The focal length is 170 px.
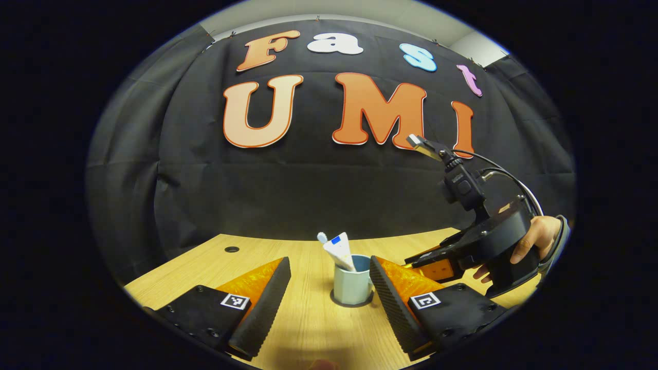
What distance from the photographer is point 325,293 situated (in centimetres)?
32.9

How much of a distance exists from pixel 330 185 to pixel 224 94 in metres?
0.663

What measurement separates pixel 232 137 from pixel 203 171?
0.216 m

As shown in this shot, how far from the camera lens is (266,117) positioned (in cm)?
53.6

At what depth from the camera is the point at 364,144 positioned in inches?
22.34

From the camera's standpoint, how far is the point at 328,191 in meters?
0.594

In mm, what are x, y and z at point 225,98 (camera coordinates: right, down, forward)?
(-454, -444, 517)

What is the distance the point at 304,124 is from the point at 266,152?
18.2cm

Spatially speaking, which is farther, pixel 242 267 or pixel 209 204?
pixel 209 204

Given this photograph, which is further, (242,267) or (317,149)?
(317,149)

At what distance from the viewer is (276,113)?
0.530 metres

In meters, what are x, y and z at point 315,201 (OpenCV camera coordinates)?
(-0.048, 0.058, 0.598)

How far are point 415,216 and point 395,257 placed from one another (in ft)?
0.774

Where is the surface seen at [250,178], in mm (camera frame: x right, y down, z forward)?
(-295, -39, 574)

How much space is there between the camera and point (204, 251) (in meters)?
0.448

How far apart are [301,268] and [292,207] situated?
254 mm

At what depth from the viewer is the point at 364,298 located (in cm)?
27.7

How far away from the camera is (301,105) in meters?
0.531

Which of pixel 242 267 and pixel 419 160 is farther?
pixel 419 160

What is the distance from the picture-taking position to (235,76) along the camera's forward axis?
0.498 metres

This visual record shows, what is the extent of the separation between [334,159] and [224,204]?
1.621 feet
